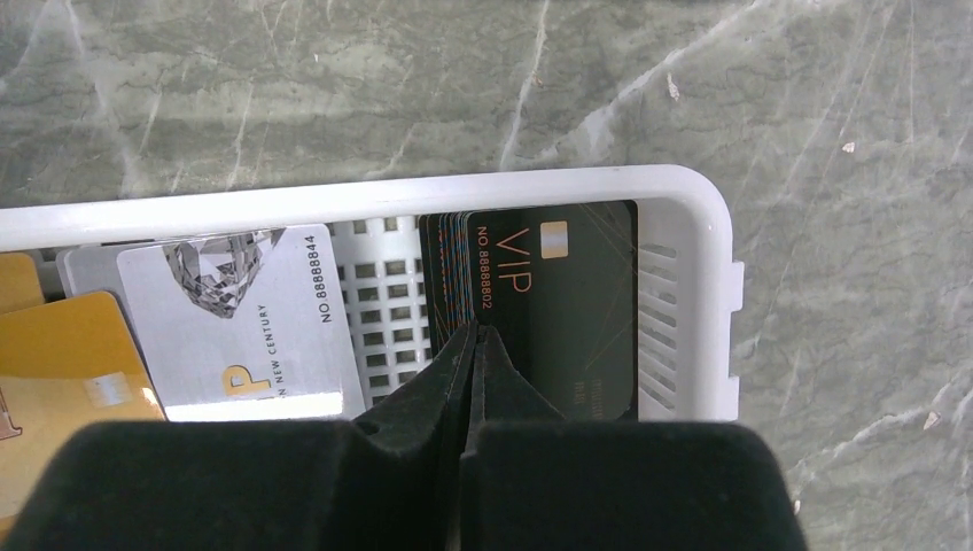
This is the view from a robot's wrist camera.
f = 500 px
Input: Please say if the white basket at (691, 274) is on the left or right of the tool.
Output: Right
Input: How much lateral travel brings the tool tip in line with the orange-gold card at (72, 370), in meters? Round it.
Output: 0.11 m to the left
